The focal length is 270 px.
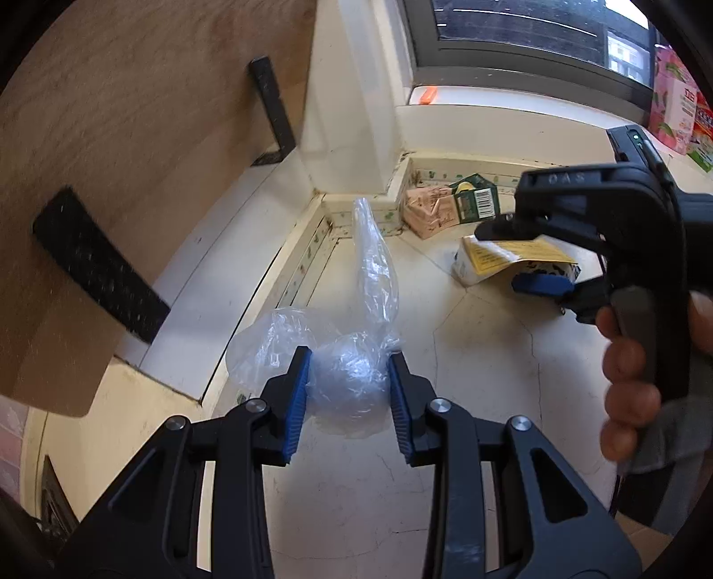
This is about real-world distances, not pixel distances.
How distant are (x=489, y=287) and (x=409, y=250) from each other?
93 mm

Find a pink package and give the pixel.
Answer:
[672, 112]

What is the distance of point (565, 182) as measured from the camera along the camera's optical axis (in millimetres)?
86

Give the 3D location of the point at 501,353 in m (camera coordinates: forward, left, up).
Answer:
(0.191, -0.119, -0.057)

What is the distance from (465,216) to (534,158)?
0.533 ft

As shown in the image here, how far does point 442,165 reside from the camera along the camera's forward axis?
1.110ft

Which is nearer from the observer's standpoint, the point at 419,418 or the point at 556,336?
the point at 419,418

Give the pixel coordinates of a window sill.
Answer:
(490, 97)

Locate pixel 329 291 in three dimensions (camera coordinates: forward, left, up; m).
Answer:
(0.278, 0.021, -0.011)

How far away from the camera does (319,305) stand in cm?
27.1

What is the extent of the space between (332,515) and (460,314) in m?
0.194

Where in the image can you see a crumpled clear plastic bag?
(352, 379)

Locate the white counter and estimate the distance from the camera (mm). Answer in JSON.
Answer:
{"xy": [467, 356], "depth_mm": 199}

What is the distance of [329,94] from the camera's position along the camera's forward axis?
9.33 inches

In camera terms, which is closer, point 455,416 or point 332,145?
point 455,416

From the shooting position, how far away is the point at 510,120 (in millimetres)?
271

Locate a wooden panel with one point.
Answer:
[112,147]

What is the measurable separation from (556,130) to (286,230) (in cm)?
38.1

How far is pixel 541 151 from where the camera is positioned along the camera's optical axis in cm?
27.8

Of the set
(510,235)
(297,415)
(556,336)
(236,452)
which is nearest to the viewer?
(236,452)

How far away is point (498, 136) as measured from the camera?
293 mm

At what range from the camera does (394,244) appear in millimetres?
295
